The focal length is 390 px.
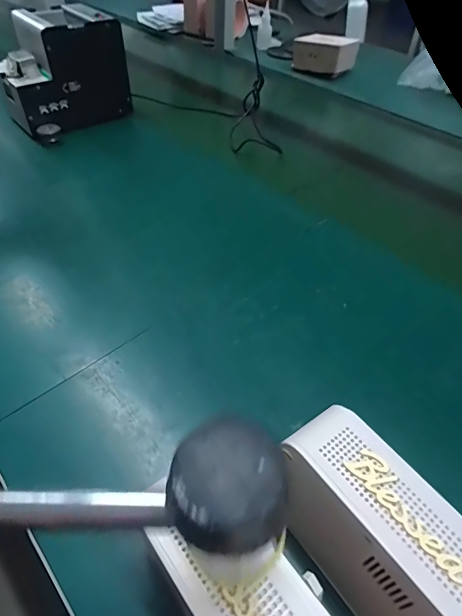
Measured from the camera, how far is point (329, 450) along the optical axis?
204 millimetres

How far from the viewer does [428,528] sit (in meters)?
0.180

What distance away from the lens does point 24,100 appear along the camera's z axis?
0.599 m

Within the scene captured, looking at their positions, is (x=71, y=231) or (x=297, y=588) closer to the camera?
(x=297, y=588)

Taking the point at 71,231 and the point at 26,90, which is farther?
the point at 71,231

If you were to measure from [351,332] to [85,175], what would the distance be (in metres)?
0.558

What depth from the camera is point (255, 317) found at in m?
0.393

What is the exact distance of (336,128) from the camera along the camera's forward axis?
3.210 ft

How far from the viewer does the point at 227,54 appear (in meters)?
1.036

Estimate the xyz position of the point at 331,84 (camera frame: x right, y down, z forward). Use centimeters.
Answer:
(23.5, -52.4, 92.5)

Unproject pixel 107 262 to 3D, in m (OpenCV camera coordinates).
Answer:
(-0.266, -0.098, 0.849)

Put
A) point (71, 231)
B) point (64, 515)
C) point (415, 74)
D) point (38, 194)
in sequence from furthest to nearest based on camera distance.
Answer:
1. point (415, 74)
2. point (71, 231)
3. point (38, 194)
4. point (64, 515)

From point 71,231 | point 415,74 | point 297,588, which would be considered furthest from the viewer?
point 415,74

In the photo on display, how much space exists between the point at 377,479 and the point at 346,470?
0.59 inches

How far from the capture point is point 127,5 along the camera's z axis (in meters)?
1.656

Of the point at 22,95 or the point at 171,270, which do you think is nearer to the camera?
the point at 22,95

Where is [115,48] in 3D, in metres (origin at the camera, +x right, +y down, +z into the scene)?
(-0.186, -0.415, 0.632)

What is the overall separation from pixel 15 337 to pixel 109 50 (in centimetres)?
56.2

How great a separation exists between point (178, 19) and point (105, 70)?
2.242ft

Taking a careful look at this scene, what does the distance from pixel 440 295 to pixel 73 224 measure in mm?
640

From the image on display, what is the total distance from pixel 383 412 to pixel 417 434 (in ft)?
0.097

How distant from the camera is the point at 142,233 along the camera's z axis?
85.3 centimetres

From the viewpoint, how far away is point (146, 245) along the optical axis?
34.62 inches
